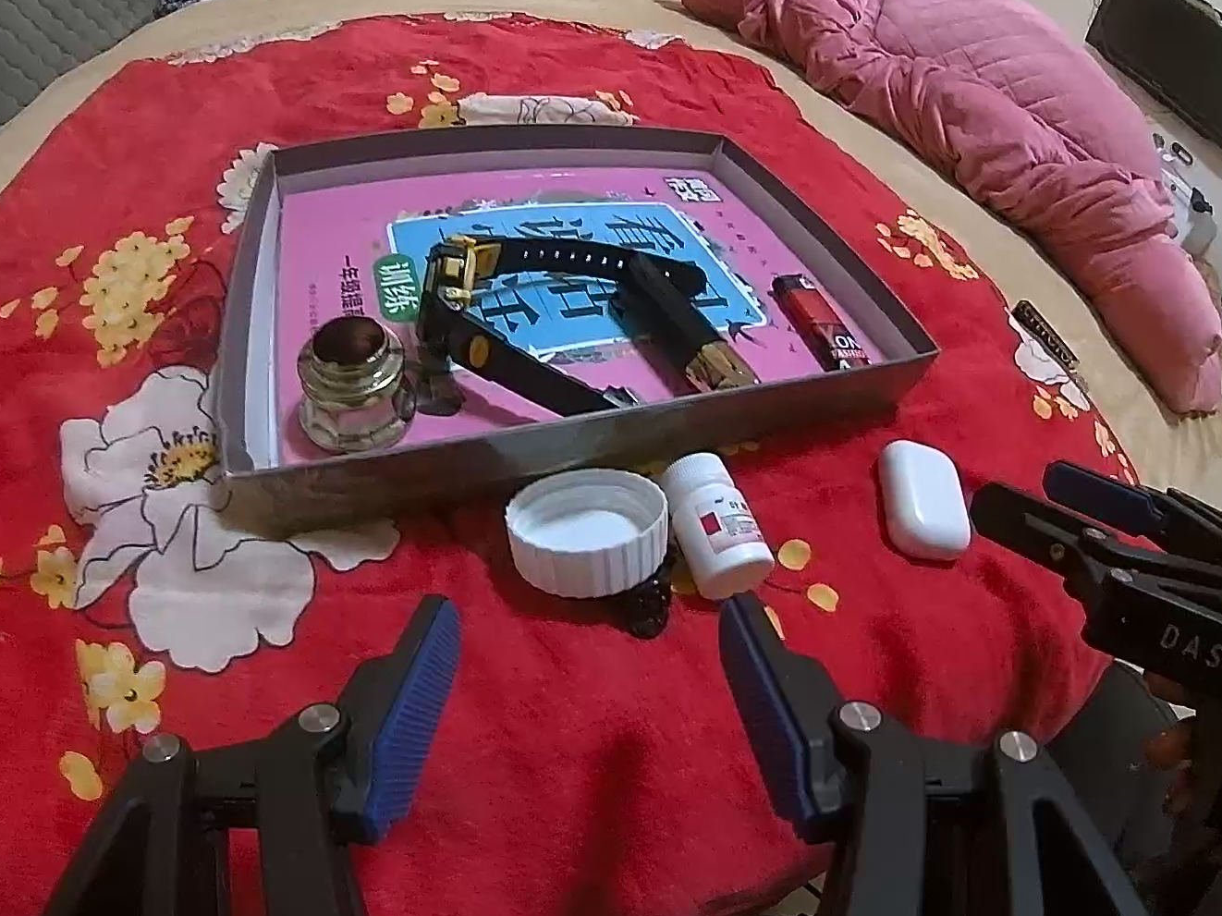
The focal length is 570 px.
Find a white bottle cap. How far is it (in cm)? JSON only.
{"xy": [587, 532], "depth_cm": 16.3}
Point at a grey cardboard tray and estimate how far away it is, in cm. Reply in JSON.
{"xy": [508, 459], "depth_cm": 17.5}
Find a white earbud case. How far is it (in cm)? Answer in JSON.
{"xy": [923, 497], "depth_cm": 21.5}
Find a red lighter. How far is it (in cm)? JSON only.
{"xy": [822, 335], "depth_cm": 25.5}
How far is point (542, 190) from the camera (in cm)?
30.1
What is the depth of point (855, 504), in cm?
22.3
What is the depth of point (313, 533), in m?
0.16
